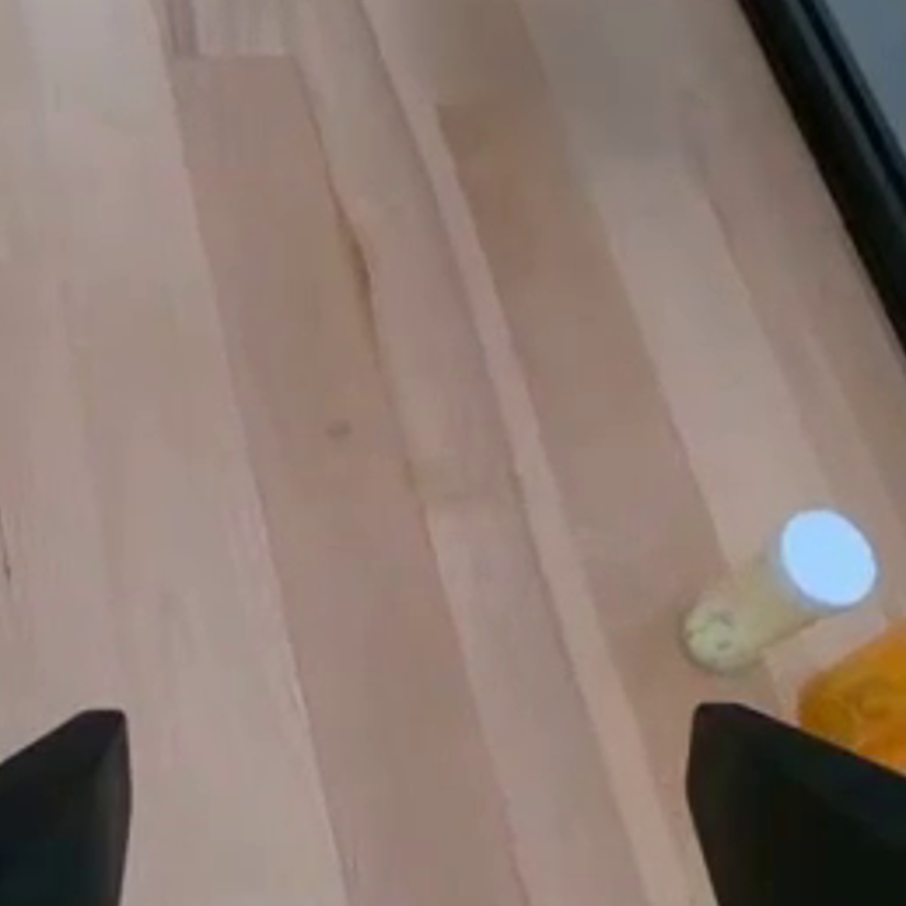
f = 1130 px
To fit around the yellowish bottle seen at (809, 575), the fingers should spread 0.023 m.
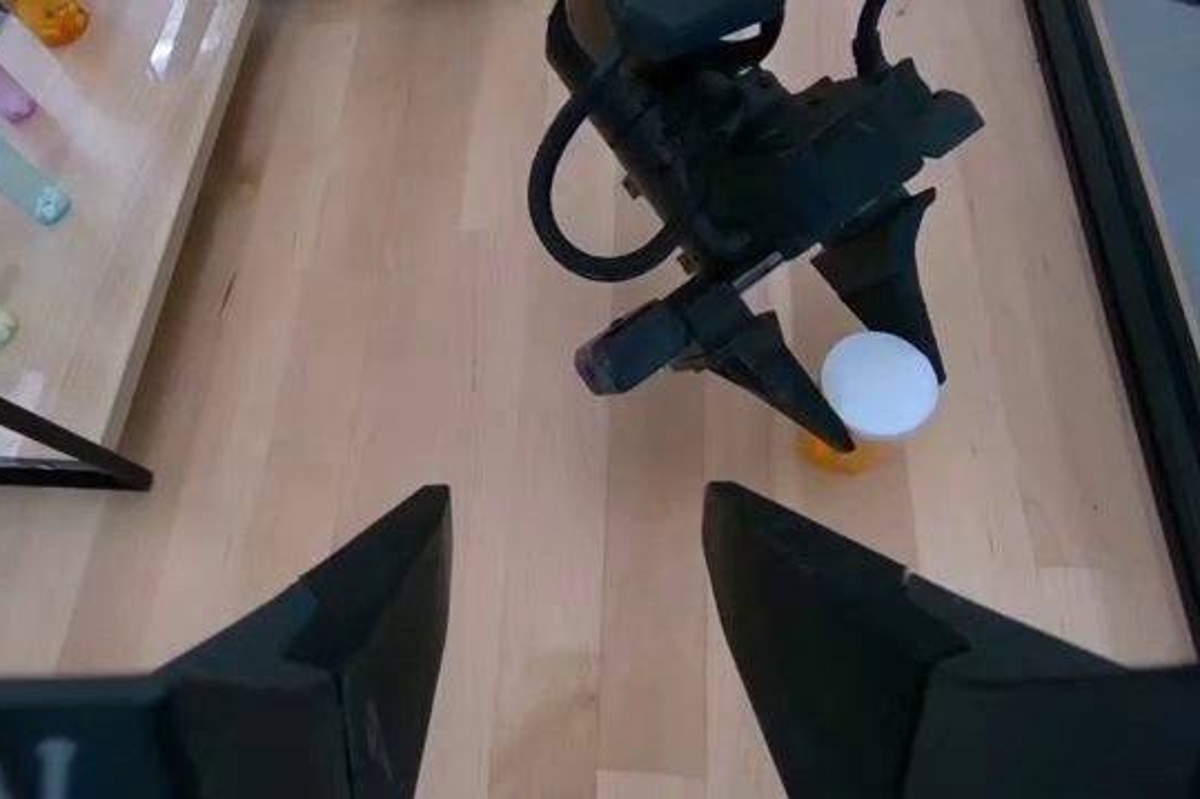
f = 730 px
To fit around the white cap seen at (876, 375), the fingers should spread 0.045 m.
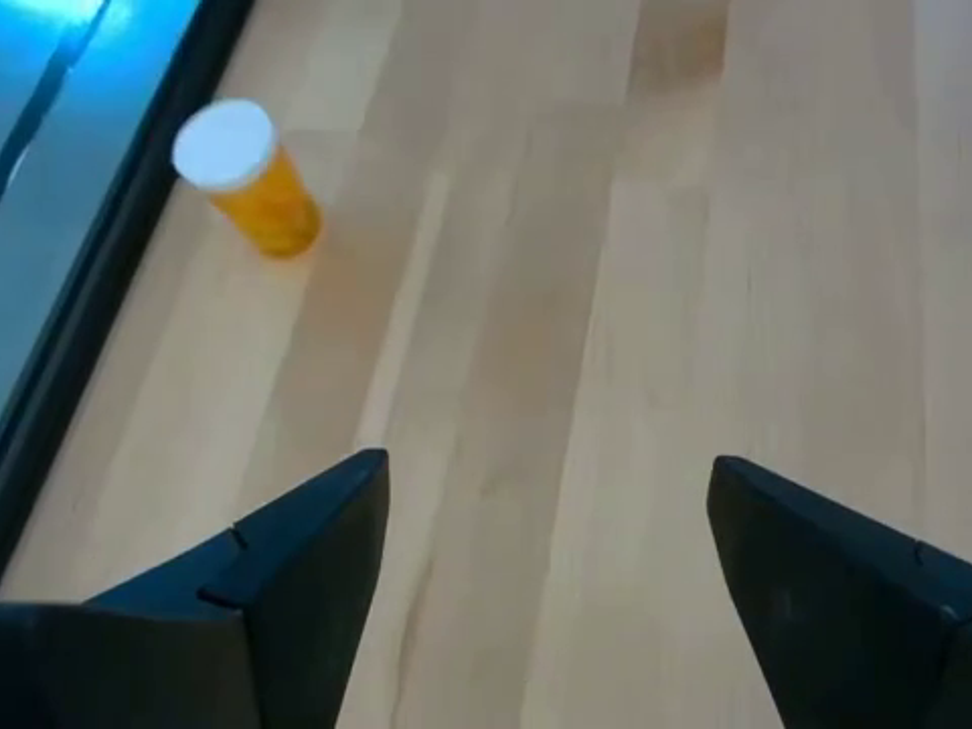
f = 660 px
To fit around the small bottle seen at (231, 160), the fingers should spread 0.037 m.
